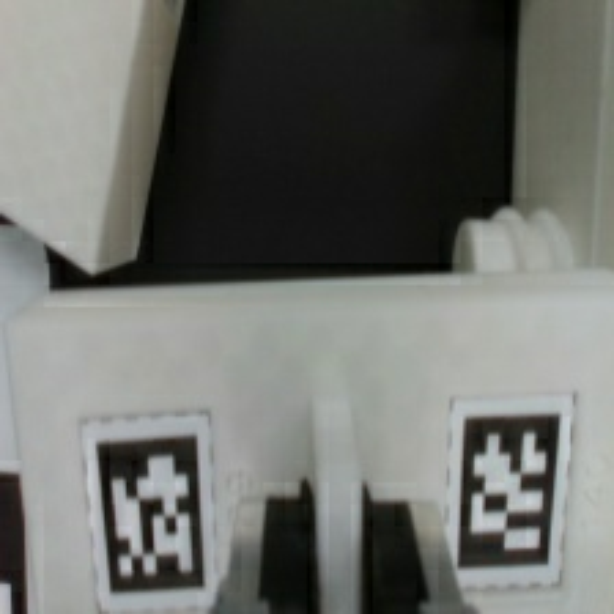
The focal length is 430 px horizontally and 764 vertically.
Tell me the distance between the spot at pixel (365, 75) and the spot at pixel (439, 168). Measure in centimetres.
Somewhere around 3.1 centimeters.
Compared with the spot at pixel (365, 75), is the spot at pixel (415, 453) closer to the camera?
Yep.
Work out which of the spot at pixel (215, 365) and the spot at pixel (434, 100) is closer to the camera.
The spot at pixel (215, 365) is closer.
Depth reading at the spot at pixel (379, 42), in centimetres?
Somewhere near 14.4 centimeters.
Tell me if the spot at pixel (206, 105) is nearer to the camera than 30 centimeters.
Yep.
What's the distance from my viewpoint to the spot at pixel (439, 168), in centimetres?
Maybe 14.7 centimeters.
